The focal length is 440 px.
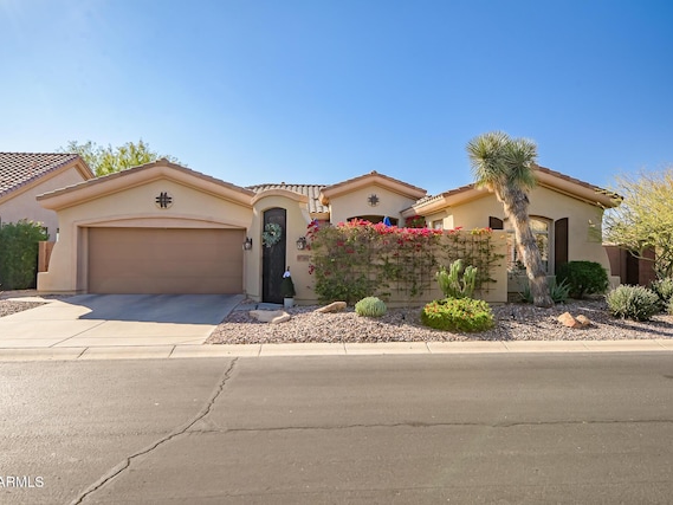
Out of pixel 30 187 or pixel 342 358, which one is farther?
pixel 30 187

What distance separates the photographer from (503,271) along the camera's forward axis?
473 inches

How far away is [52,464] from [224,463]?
141 cm

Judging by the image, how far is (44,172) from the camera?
1847cm

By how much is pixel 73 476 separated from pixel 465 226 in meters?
12.9

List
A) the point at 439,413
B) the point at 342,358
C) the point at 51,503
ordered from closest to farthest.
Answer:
the point at 51,503, the point at 439,413, the point at 342,358

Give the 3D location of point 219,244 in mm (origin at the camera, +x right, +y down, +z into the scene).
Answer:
(-3831, -269, 14342)

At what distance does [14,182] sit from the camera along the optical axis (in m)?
17.3

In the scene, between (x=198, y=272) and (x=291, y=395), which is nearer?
(x=291, y=395)

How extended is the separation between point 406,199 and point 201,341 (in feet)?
42.1

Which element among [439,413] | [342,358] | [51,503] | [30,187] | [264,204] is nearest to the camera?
[51,503]

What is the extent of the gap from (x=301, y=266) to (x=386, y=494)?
28.7ft

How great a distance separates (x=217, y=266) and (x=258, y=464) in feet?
36.8

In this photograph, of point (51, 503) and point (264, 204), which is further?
point (264, 204)

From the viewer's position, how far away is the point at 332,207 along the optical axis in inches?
726

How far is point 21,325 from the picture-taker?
922cm

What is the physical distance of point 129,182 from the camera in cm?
1383

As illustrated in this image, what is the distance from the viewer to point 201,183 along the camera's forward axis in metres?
13.7

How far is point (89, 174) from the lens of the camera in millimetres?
22597

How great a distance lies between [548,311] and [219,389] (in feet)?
27.6

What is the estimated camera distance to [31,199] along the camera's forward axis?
18.1 metres

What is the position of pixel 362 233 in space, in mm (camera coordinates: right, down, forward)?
(679, -492, 11405)

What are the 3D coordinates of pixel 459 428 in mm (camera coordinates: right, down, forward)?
(1229, 1761, 4373)
